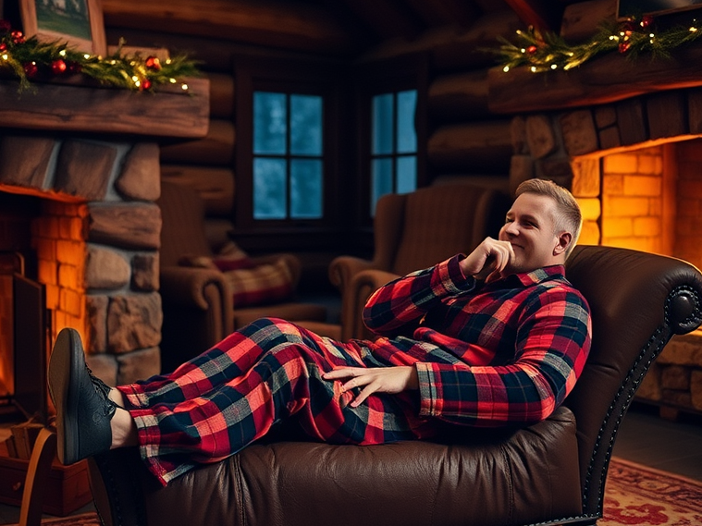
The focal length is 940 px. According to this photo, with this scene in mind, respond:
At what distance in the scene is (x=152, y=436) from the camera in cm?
227

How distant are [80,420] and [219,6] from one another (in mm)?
4722

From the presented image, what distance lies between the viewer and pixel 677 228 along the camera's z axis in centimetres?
520

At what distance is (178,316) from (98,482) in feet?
8.35

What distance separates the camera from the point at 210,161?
654 cm

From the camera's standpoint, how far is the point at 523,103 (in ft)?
16.1

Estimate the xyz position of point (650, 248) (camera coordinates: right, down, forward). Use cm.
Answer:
(161, -8, 514)

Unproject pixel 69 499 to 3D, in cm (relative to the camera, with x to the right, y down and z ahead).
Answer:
(-96, 80, 318)

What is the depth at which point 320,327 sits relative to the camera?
16.4 ft

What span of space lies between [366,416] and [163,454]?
582 millimetres

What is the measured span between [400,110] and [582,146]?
2263 millimetres

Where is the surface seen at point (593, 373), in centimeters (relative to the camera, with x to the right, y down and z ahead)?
(70, 32, 277)

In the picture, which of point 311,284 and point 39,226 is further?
point 311,284

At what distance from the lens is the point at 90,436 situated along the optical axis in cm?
219

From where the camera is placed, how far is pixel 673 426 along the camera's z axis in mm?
4523

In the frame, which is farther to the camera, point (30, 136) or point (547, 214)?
point (30, 136)

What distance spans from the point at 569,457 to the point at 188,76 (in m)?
2.36

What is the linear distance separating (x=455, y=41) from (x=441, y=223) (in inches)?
57.3

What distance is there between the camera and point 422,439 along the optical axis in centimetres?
267

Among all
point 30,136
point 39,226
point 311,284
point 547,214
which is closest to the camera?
point 547,214

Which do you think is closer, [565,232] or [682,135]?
[565,232]

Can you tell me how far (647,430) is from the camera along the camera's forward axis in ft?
14.6

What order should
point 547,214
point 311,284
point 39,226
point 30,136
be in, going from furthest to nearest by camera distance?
point 311,284 > point 39,226 > point 30,136 > point 547,214
